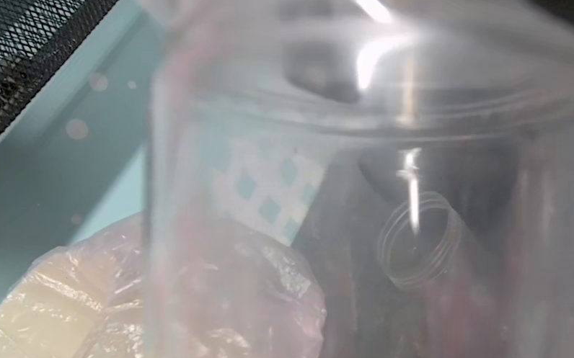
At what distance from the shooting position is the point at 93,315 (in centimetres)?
33.8

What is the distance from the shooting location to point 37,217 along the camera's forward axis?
23.07 inches

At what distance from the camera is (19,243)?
22.64 inches

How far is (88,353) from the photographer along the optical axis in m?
0.176

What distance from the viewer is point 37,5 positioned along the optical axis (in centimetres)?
56.2

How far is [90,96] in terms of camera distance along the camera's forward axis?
626 mm

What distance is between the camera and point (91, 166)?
618 millimetres

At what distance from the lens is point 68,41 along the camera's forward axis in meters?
0.463

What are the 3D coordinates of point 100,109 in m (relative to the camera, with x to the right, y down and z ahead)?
(-0.210, -0.075, 0.630)

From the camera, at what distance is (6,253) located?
56.9 cm
